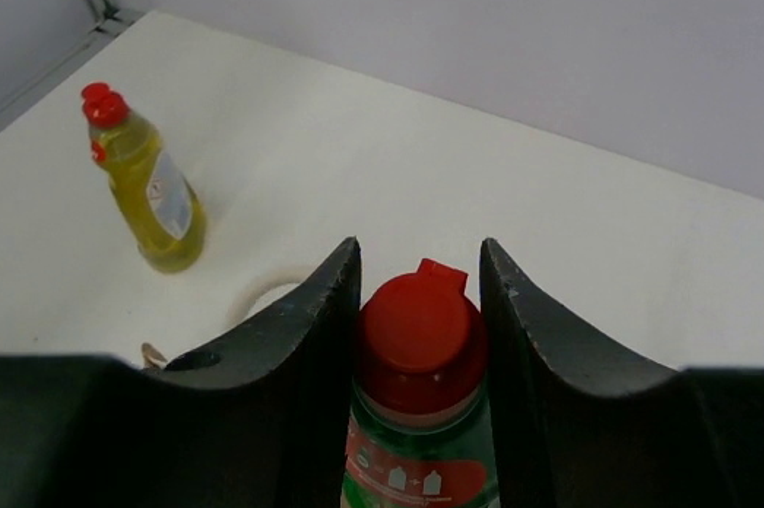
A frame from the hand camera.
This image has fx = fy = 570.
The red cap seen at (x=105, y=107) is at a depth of 43.0 centimetres.
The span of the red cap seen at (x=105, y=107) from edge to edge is 3.4 centimetres.
